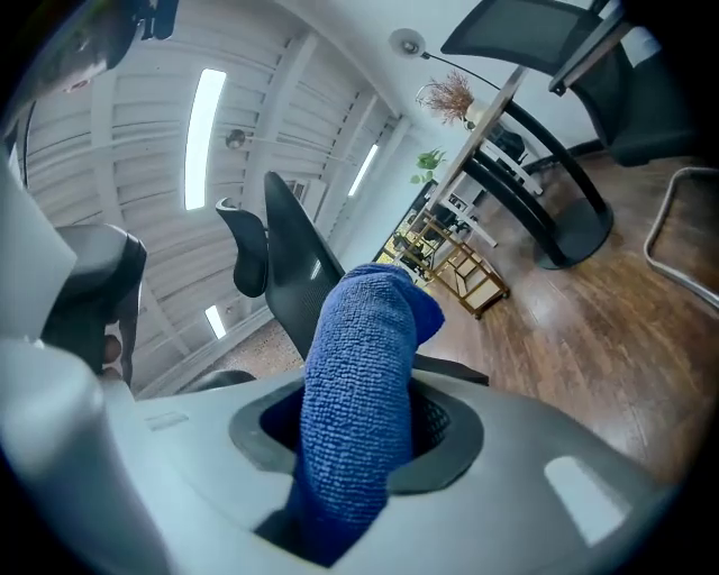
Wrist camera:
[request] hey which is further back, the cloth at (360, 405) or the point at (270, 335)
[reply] point at (270, 335)
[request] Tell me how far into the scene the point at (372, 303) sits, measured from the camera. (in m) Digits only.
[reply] 0.078
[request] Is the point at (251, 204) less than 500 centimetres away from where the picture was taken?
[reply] Yes.
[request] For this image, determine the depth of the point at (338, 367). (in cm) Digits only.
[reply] 5.9
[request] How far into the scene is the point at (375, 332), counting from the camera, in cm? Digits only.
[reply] 6.8
